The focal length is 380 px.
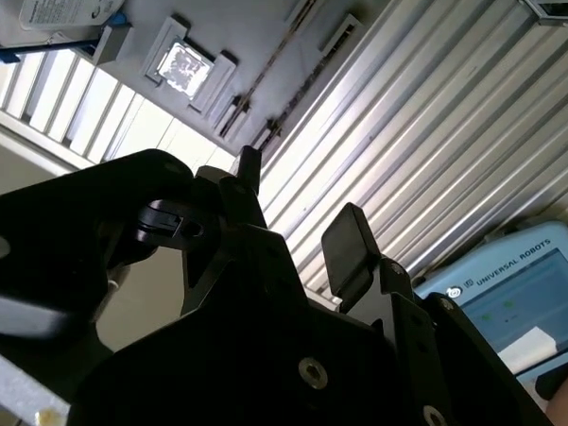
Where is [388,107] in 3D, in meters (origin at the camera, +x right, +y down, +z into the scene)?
(0.096, -0.097, 0.341)

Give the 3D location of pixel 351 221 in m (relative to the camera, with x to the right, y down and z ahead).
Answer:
(0.026, 0.003, 0.146)

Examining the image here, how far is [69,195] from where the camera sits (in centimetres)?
7.9

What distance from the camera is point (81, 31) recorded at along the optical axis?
0.258m

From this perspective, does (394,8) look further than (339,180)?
No

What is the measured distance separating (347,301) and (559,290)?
15.57 inches

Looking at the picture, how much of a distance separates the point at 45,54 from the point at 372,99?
29.2 cm

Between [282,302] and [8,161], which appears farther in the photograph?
[8,161]

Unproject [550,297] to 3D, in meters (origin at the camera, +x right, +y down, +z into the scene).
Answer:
(0.291, 0.092, 0.407)

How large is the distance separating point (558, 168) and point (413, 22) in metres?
0.209

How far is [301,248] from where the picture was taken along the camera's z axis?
42.1 cm

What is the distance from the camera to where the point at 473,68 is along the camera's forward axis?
323 mm

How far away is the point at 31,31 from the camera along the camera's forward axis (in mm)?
208

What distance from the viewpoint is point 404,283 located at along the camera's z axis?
0.116 metres

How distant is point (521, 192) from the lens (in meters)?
0.382

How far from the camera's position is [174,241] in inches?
3.95

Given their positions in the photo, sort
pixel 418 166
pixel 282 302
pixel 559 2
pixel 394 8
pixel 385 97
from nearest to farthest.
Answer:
pixel 282 302 < pixel 559 2 < pixel 394 8 < pixel 385 97 < pixel 418 166

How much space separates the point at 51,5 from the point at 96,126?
15.3cm

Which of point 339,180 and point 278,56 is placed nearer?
point 278,56

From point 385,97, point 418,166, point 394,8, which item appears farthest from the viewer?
point 418,166

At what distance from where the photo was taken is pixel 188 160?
368mm

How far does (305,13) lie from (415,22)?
3.72 inches

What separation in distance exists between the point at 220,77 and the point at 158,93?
5.9 cm
